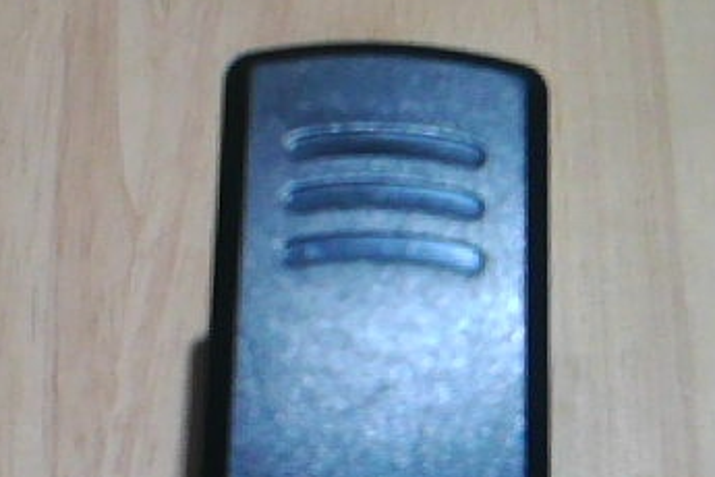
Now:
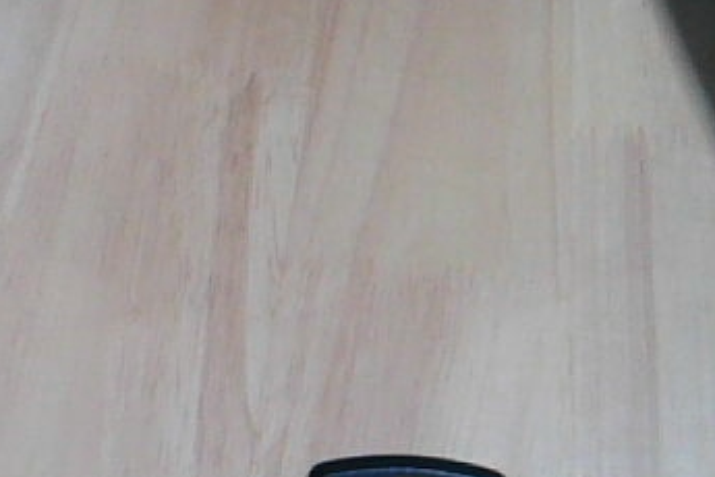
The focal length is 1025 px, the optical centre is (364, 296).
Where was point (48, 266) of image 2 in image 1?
out of view
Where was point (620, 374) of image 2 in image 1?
[622, 131]
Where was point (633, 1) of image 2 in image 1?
out of view
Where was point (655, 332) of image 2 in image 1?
[665, 79]
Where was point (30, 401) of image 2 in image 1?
out of view
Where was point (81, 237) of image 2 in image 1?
out of view
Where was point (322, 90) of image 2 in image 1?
out of view
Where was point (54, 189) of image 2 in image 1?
out of view
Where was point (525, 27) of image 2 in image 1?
out of view
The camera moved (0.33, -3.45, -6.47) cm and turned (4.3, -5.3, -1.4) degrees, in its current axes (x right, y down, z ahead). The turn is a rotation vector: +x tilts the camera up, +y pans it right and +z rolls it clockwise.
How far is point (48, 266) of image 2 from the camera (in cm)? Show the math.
Same point in image 1: out of view, so can't triangulate
Depth by eye ≈ 27.3 cm
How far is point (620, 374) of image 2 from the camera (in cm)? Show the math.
Same point in image 1: (622, 131)
Lens distortion: small
With the camera's turn undone = (622, 131) rotated by (-4.3, 5.3, 1.4) degrees = (726, 213)
Disparity in y = 213 - 374 = -161 px
Pixels from centre = 213 - 296 = -83 px
Depth = (focal length × move down - pixels from centre × move ahead) / disparity = (1025 × (-3.45) - (-83) × (-6.47)) / (-161) = (-3536.25 - 537.01) / (-161) = -4073.26 / (-161) = 25.3 cm
